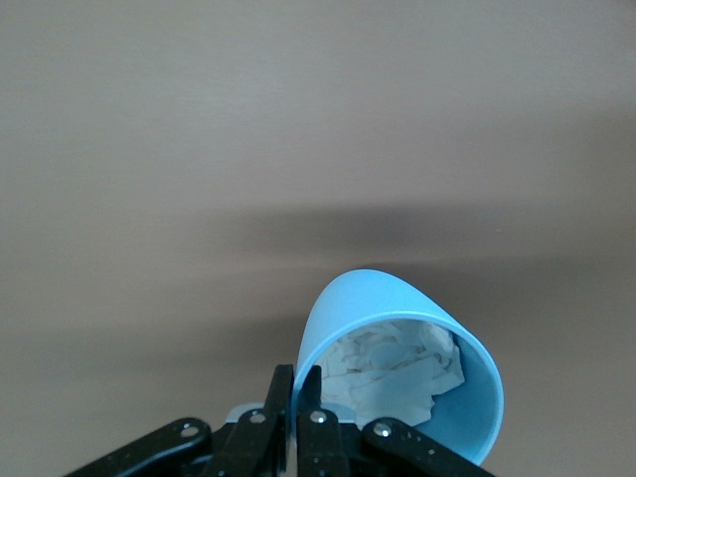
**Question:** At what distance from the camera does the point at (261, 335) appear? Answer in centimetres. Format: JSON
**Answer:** {"result_cm": 27.3}

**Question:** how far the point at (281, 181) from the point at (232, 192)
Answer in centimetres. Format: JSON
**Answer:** {"result_cm": 3.3}

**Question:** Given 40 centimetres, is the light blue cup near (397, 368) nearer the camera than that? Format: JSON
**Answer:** {"result": true}

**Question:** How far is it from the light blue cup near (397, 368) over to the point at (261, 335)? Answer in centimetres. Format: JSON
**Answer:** {"result_cm": 11.8}

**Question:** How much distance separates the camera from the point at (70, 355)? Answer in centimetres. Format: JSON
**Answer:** {"result_cm": 27.0}

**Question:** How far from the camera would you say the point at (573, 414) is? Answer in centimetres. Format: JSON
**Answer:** {"result_cm": 29.9}

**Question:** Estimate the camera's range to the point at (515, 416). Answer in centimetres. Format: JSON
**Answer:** {"result_cm": 29.7}

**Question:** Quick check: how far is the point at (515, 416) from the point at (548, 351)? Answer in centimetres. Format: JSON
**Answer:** {"result_cm": 5.9}

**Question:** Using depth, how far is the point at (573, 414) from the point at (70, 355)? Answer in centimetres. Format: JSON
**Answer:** {"result_cm": 38.1}

